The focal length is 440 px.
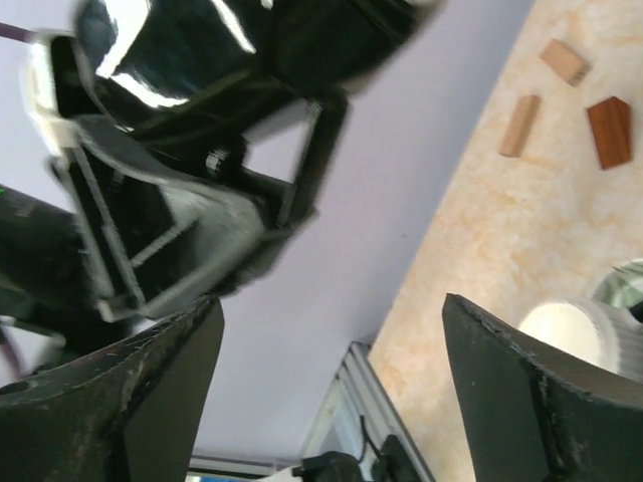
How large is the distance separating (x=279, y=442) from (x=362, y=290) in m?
0.338

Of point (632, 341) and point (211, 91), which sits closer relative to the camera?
point (211, 91)

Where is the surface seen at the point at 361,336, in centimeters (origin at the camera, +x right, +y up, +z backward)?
(7.2, -17.3, -77.9)

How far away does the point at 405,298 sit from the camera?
66.4cm

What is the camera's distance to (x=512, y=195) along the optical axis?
511 millimetres

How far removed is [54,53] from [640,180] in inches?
16.93

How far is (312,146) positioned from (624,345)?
237mm

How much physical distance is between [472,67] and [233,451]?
774 mm

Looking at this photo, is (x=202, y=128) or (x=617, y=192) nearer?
(x=202, y=128)

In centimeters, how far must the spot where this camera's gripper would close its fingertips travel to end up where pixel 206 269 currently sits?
5.5

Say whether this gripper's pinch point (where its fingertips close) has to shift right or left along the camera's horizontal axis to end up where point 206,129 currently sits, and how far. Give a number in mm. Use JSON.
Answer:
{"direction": "left", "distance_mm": 43}

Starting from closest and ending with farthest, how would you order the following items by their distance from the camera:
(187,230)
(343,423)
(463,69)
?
(187,230)
(463,69)
(343,423)

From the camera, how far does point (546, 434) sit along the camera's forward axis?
7.6 centimetres

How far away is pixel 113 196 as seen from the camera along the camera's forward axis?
0.200 metres

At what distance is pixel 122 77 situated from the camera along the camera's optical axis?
0.141 m

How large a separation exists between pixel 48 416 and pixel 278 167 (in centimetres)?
59.2

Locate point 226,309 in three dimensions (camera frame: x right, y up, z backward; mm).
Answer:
(-150, -110, -698)

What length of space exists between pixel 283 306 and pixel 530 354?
0.645 m

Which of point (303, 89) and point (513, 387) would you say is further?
point (303, 89)

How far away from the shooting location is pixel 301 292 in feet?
2.362

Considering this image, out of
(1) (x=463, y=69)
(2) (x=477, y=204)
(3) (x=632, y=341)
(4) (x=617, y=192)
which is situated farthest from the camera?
(1) (x=463, y=69)

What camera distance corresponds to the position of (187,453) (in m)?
0.118

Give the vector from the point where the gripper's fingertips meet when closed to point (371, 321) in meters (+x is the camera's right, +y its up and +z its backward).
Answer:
(0.085, -0.123, -0.623)

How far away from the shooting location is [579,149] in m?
0.439

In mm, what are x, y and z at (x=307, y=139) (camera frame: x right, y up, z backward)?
(-4, 33, -141)

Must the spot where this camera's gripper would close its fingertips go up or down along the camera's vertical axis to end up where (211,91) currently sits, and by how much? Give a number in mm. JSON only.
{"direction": "up", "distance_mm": 65}

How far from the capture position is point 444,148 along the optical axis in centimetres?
68.8
